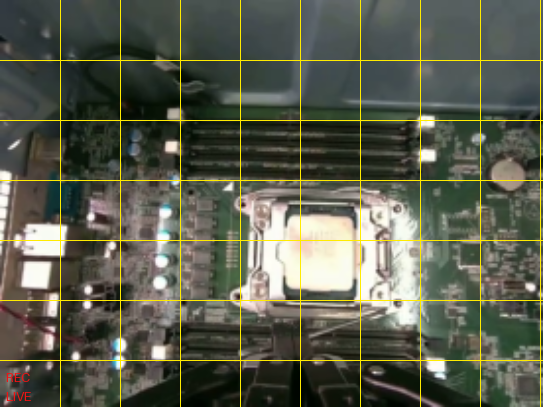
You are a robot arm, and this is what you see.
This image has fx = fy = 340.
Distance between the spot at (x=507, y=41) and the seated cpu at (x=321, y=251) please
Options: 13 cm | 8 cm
13 cm
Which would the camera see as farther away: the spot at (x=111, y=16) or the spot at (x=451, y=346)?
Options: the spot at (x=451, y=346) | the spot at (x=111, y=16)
the spot at (x=451, y=346)
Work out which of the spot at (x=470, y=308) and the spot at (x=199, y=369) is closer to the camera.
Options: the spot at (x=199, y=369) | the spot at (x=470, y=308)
the spot at (x=199, y=369)
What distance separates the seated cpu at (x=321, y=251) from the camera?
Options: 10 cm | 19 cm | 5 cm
19 cm
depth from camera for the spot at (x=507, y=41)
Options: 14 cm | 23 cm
14 cm
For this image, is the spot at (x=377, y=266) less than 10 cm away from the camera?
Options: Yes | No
No
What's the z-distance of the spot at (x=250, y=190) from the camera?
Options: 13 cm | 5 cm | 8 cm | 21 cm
21 cm
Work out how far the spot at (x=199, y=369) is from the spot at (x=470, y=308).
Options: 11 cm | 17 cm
17 cm
